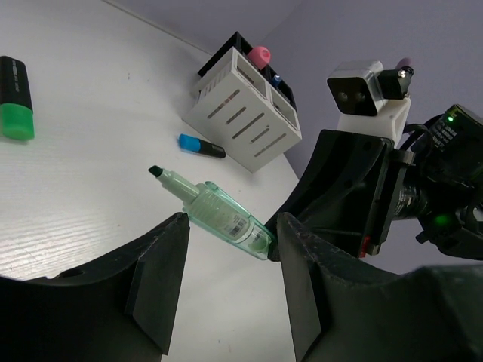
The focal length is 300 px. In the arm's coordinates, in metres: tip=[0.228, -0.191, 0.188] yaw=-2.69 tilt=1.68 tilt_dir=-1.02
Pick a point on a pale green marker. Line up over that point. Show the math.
Pale green marker: at (210, 207)
Going straight down, the gripper lands at: (74, 325)
Offset right in the image ≈ 0.001 m
Offset up in the image ≈ 0.021 m
Image right, in the arm's axes = (cos(yaw), sin(yaw)) = (cos(-2.69), sin(-2.69)) = (-0.900, -0.436)
Image up, in the arm's axes = (-sin(yaw), cos(yaw)) = (0.436, -0.900)
Move = offset right × image right + offset up × image up = 0.001 × (-0.900, -0.436) + 0.021 × (0.436, -0.900) = (0.008, -0.019) m
Target = tip + move = (0.228, -0.191) + (0.008, -0.019) = (0.236, -0.210) m
Length of the move = √(0.008² + (-0.019)²) = 0.021 m
Lined up already (within 0.02 m)? 0.021 ≥ 0.02, so no
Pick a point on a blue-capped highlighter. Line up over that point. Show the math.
Blue-capped highlighter: at (195, 145)
Going straight down, the gripper lands at: (74, 325)
Offset right in the image ≈ 0.066 m
Offset up in the image ≈ 0.304 m
Image right, in the arm's axes = (cos(yaw), sin(yaw)) = (cos(-2.69), sin(-2.69)) = (-0.900, -0.436)
Image up, in the arm's axes = (-sin(yaw), cos(yaw)) = (0.436, -0.900)
Move = offset right × image right + offset up × image up = 0.066 × (-0.900, -0.436) + 0.304 × (0.436, -0.900) = (0.073, -0.302) m
Target = tip + move = (0.228, -0.191) + (0.073, -0.302) = (0.301, -0.493) m
Length of the move = √(0.073² + (-0.302)²) = 0.311 m
Lined up already (within 0.02 m)? 0.311 ≥ 0.02, so no
